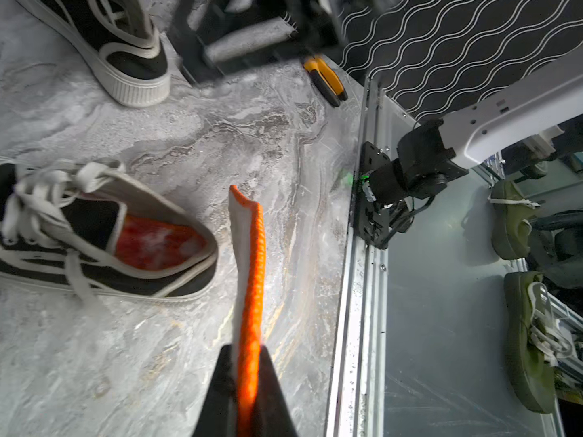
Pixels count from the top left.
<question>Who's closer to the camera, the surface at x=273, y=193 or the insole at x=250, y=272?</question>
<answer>The insole at x=250, y=272.</answer>
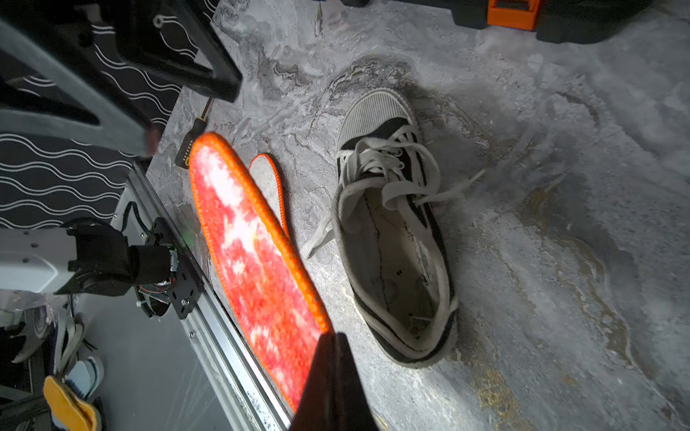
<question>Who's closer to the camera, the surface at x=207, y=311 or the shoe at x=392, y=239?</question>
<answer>The shoe at x=392, y=239.</answer>
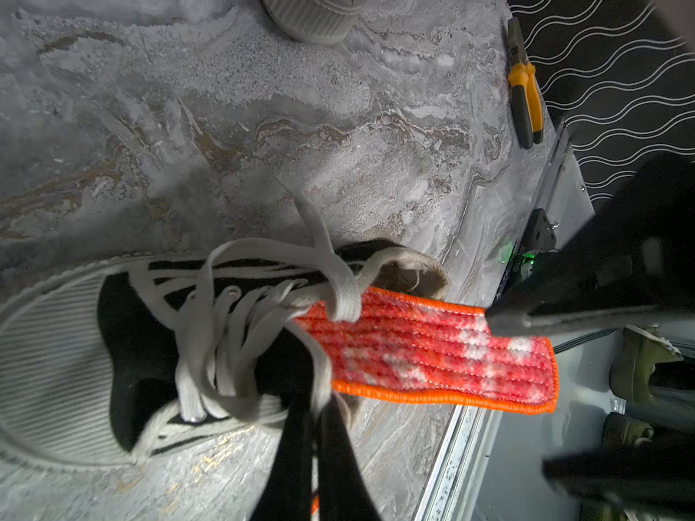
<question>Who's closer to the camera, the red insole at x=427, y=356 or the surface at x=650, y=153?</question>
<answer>The red insole at x=427, y=356.</answer>
